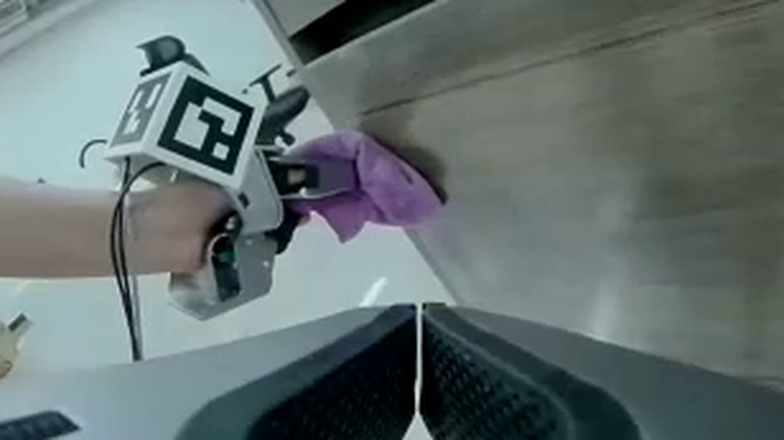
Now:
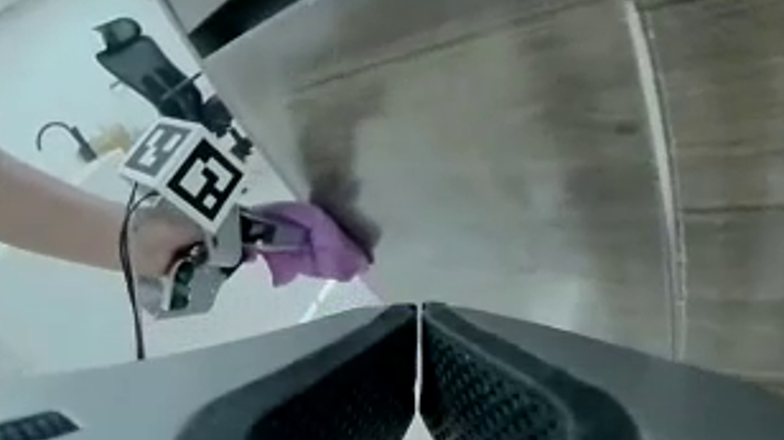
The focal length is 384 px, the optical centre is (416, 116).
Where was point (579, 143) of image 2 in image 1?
[757, 140]
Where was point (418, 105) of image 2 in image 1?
[585, 106]
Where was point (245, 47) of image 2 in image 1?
[368, 47]
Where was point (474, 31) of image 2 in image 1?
[670, 25]
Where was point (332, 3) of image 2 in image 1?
out of view
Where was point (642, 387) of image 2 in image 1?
on the gripper
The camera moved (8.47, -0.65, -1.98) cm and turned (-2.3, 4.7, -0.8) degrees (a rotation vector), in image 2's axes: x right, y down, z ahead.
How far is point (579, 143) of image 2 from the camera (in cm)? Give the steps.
Match in image 1: (757, 140)
Lens distortion: too large to triangulate
Depth ~ 21.0 cm
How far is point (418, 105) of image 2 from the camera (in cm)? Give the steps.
Match in image 1: (585, 106)
Lens distortion: too large to triangulate
Depth ~ 25.4 cm
